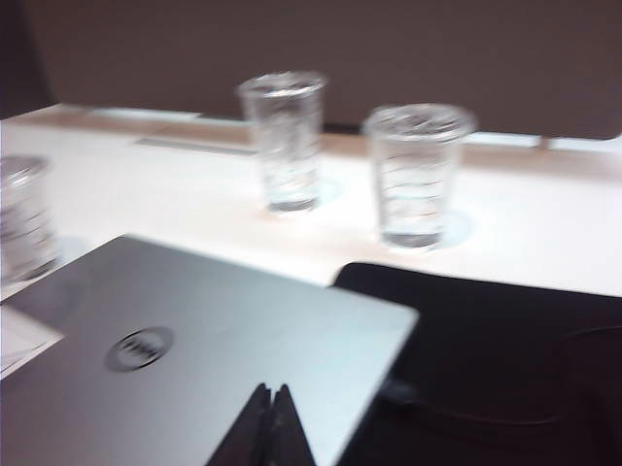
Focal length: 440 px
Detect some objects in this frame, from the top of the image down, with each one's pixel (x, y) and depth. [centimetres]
1. clear plastic cup: [284, 111], 45.2 cm
2. clear plastic cup: [415, 149], 37.6 cm
3. clear plastic cup: [28, 246], 41.8 cm
4. silver laptop: [160, 350], 30.7 cm
5. black mat: [487, 354], 30.4 cm
6. black cable: [397, 392], 26.9 cm

